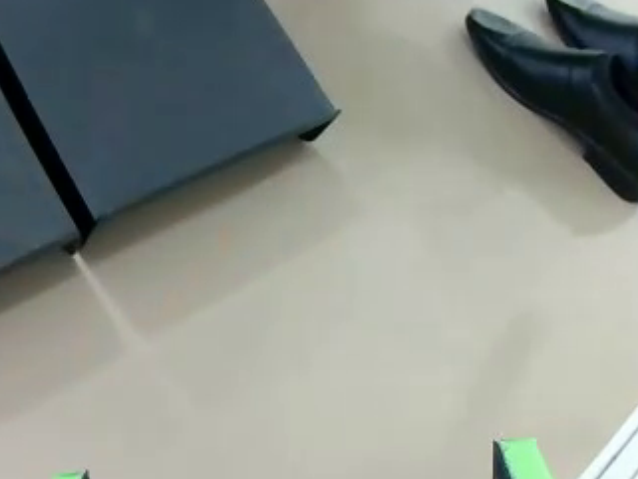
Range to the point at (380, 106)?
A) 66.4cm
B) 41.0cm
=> A
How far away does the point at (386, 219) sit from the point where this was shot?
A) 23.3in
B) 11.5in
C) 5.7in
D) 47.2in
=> A
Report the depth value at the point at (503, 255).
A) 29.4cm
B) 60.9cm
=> B
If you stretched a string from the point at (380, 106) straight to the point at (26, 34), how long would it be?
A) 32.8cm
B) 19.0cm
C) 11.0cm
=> A
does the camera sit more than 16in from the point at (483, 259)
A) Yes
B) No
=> A
